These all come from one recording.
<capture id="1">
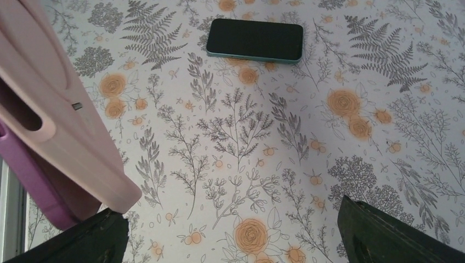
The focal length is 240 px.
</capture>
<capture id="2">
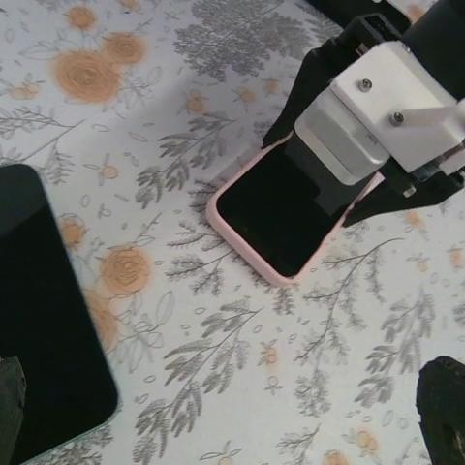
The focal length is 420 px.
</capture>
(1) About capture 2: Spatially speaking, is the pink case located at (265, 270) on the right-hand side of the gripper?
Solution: yes
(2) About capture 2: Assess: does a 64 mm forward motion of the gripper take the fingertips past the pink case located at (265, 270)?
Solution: no
